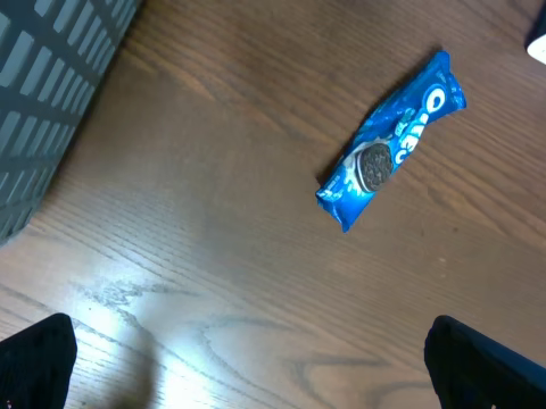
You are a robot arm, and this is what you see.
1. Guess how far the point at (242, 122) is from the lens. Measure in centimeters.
Approx. 36.3 cm.
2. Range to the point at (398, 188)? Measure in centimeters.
Approx. 40.0 cm.
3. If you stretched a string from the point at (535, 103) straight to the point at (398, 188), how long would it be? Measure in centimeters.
Approx. 18.1 cm.
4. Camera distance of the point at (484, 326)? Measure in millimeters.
Approx. 434 mm.
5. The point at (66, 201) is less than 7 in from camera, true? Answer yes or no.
No.
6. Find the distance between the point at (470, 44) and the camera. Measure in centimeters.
Approx. 40.0 cm.
